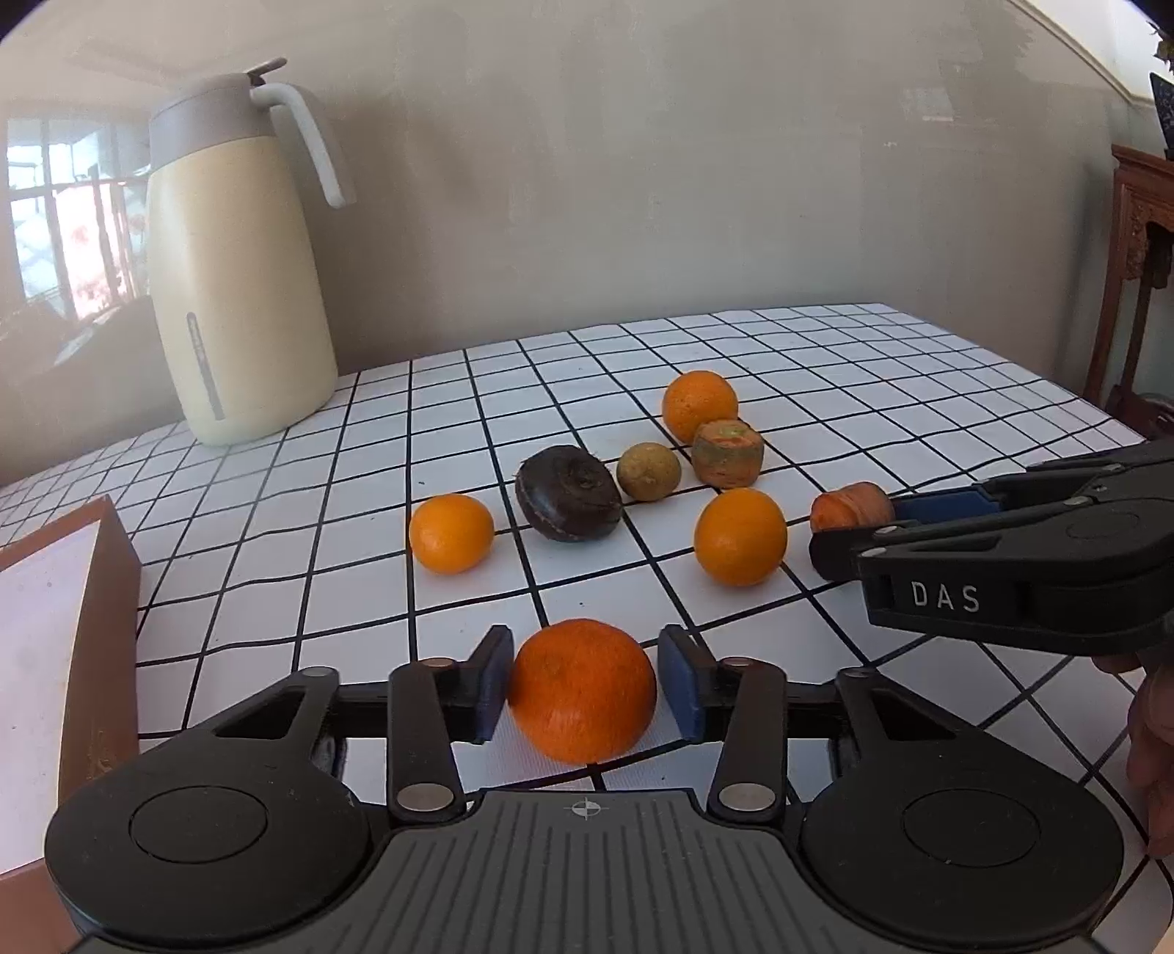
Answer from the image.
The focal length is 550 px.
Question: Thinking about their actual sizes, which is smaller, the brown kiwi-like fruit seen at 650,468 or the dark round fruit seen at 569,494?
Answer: brown kiwi-like fruit

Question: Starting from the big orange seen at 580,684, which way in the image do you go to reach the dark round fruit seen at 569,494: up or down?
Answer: up

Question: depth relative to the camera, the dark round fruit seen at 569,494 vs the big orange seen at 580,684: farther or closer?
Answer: farther

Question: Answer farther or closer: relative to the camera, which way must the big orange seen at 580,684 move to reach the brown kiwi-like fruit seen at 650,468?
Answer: farther

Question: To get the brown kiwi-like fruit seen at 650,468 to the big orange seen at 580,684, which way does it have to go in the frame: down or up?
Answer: down

